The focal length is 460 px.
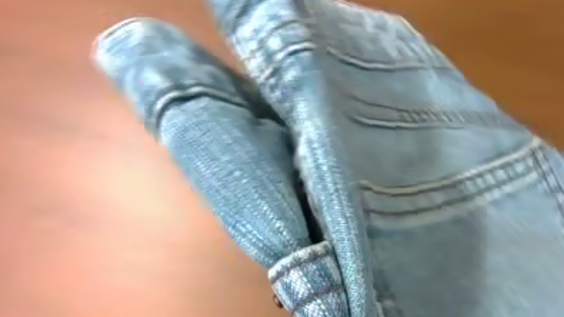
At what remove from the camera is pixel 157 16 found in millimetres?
317

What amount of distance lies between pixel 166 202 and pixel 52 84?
0.378ft

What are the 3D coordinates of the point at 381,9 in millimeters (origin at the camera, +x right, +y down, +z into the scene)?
(62, -92, 284)

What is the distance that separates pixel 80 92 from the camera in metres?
0.310

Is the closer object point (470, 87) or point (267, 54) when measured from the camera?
point (267, 54)

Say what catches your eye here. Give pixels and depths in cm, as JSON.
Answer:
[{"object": "shorts", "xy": [466, 233], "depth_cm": 22.8}]

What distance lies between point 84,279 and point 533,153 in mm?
255

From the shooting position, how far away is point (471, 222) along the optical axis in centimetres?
22.9

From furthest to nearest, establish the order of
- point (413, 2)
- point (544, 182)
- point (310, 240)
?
point (413, 2) → point (544, 182) → point (310, 240)

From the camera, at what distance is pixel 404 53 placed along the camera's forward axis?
0.865 feet

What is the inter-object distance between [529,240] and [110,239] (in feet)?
0.748

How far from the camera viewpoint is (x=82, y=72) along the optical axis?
31.5cm

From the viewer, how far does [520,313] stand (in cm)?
21.3

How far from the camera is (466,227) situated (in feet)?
0.750

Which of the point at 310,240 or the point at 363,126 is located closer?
the point at 310,240

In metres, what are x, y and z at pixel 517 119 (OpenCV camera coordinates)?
(0.132, -0.022, 0.245)

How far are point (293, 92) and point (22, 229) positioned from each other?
226 millimetres

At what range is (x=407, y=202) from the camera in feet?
0.760
